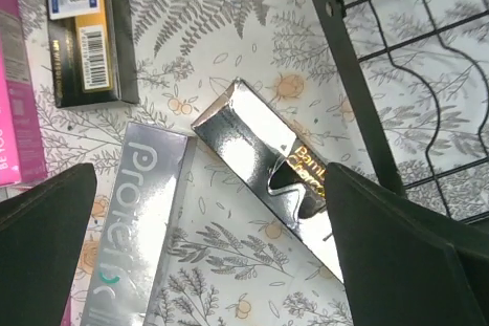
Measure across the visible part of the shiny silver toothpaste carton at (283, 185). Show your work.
Actual span ≈ 4.5 cm
Edge pixels: (265, 203), (315, 154)
Apparent span = √((315 - 265)² + (203 - 154)²) = 70 px
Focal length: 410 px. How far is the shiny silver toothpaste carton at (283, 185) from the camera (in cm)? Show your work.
Distance from the camera = focal length · actual span / apparent span = 410 · 4.5 / 70 = 26.4 cm
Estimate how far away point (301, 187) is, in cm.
25.9
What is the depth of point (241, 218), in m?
0.304
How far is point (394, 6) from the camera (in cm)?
29.2
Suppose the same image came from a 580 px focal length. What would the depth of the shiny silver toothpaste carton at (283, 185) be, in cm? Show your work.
Distance from the camera = focal length · actual span / apparent span = 580 · 4.5 / 70 = 37.3 cm
